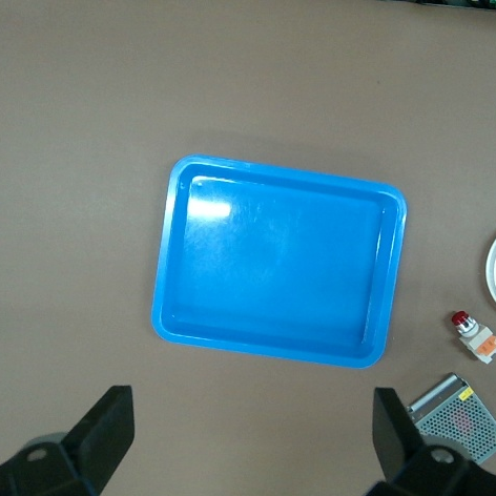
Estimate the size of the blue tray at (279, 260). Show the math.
Actual span ≈ 33.3 cm
Edge pixels: (161, 245), (395, 278)
Apparent span = √((395 - 161)² + (278 - 245)²) = 236 px
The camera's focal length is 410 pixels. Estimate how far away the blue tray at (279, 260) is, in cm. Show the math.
Depth = focal length · actual span / apparent span = 410 · 33.3 / 236 = 57.9 cm
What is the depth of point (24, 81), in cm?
57.0
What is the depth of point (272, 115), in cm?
58.7
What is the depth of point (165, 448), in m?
0.608
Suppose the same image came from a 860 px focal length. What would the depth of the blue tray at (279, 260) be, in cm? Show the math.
Depth = focal length · actual span / apparent span = 860 · 33.3 / 236 = 121.3 cm
